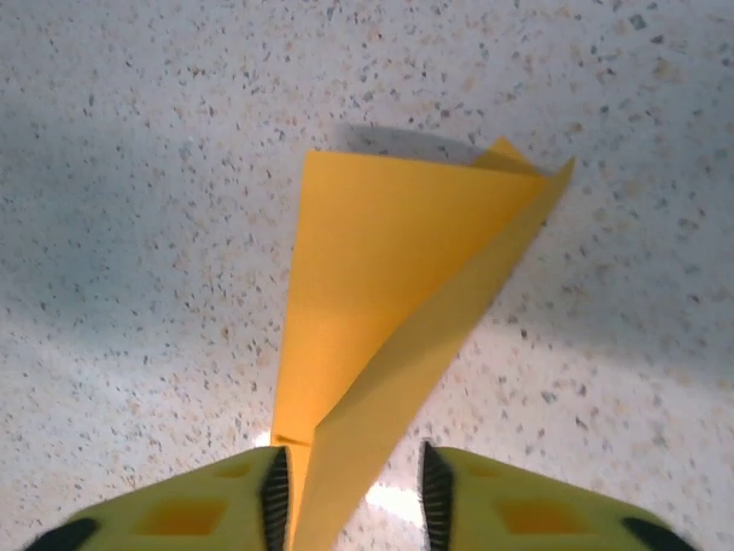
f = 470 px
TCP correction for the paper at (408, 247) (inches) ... 0.7 to the right / 0.6 up
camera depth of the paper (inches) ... 6.3
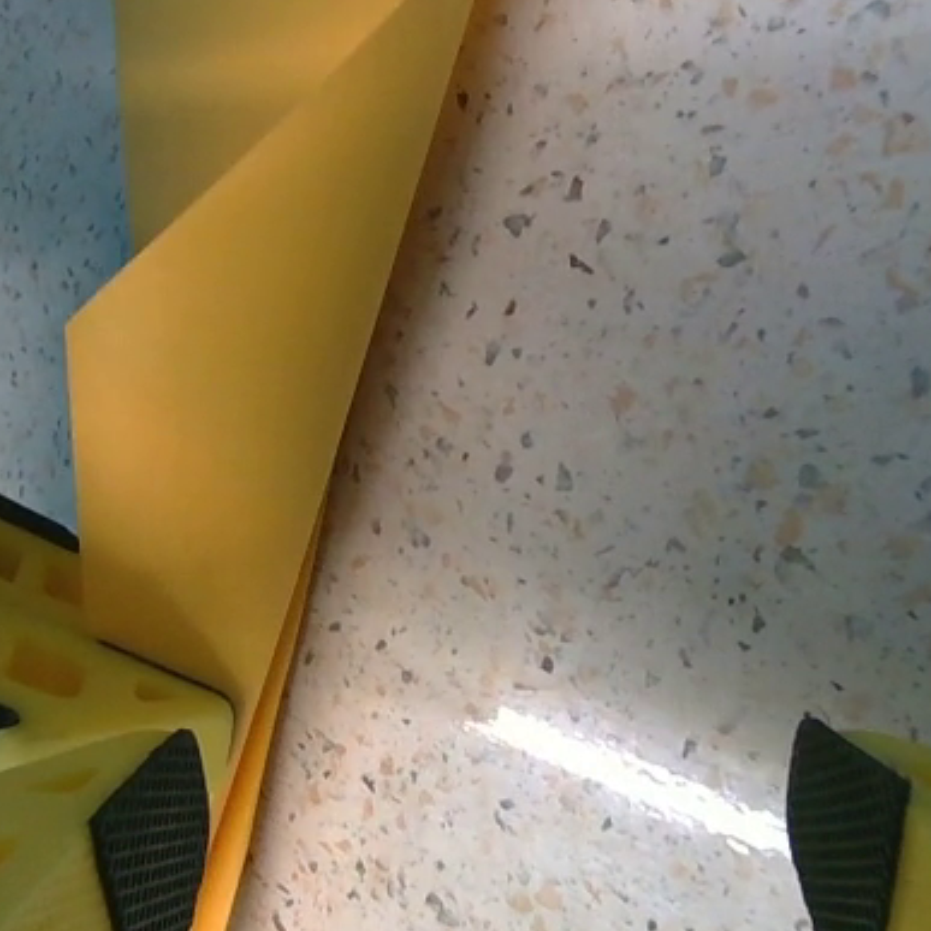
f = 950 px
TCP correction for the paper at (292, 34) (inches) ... 1.3 to the left / 2.5 up
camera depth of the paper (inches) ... 5.8
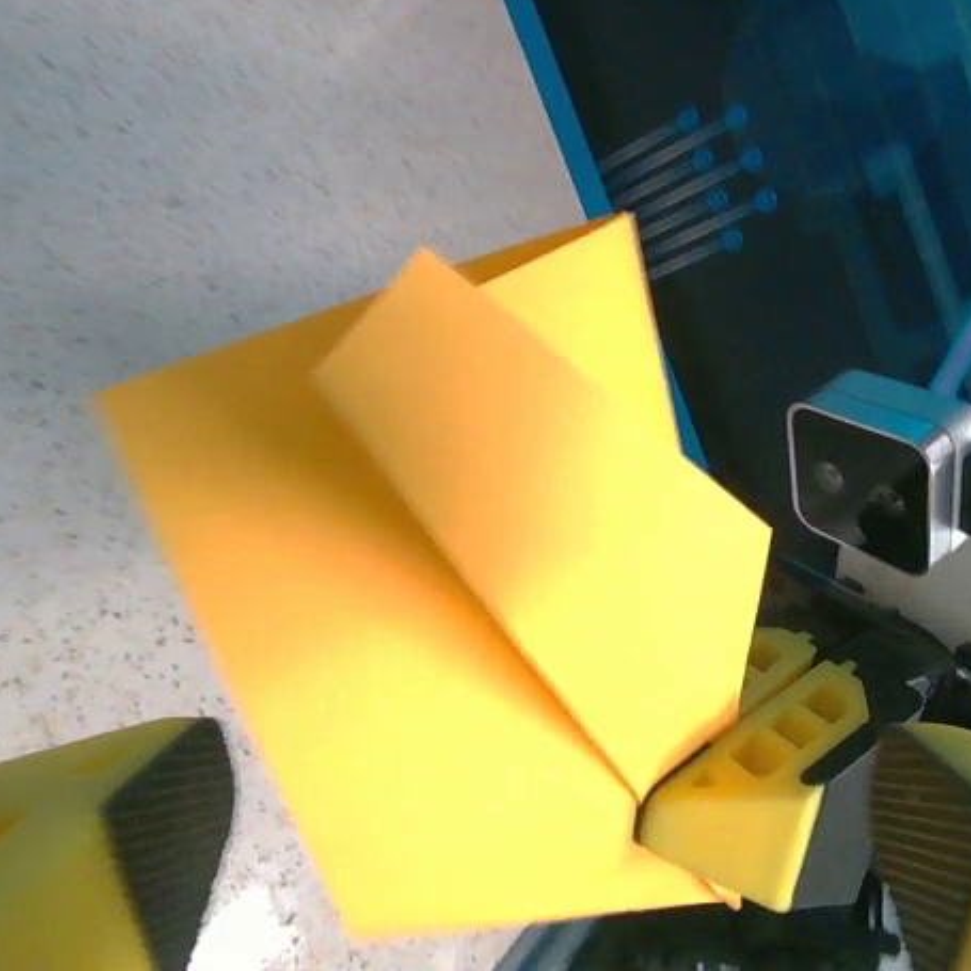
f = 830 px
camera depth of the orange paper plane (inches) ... 5.8
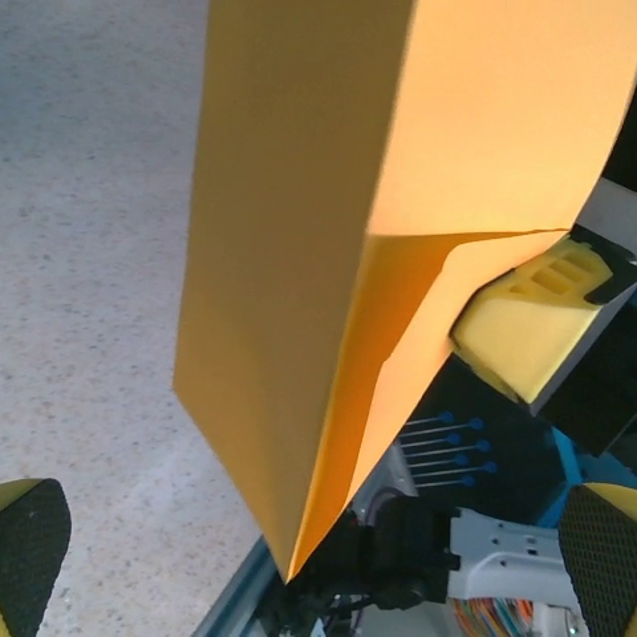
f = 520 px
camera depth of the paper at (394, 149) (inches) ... 3.6
